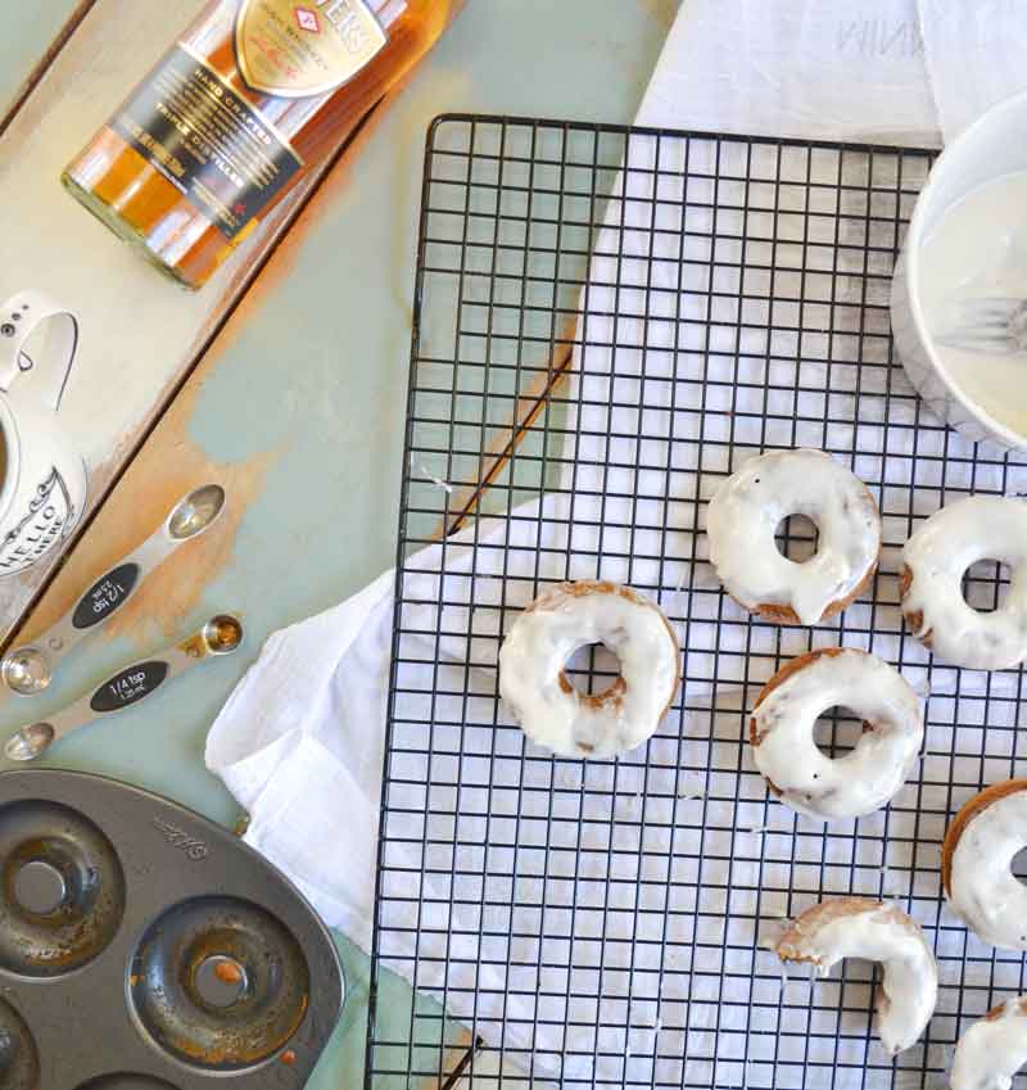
Q1. What is the longest dimension of the bottle label at pixel (206, 140)?
A1. 73 mm

